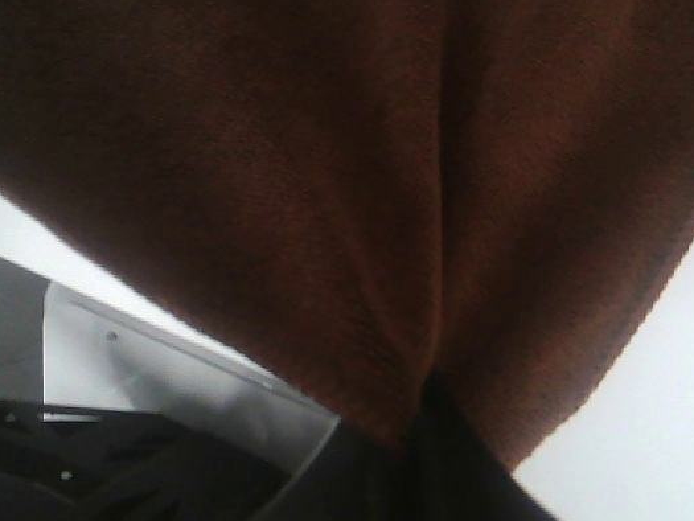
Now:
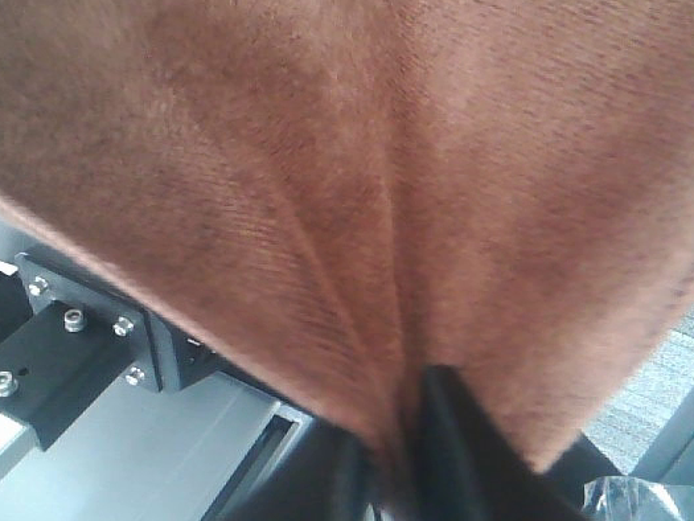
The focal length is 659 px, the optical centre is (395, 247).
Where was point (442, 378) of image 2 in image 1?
on the gripper
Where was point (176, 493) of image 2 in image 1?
out of view
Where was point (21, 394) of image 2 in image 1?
out of view
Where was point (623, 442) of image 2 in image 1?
out of view
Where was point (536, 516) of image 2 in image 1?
on the gripper
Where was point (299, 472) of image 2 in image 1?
on the gripper
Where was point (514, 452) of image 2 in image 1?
on the gripper
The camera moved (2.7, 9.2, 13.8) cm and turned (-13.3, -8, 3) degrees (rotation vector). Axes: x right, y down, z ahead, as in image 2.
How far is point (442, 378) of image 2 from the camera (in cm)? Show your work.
Same point in image 1: it moves with the camera, so can't triangulate
Depth ≈ 11.0 cm
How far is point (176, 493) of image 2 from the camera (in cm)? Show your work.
Same point in image 1: out of view, so can't triangulate
Depth ≈ 42.7 cm
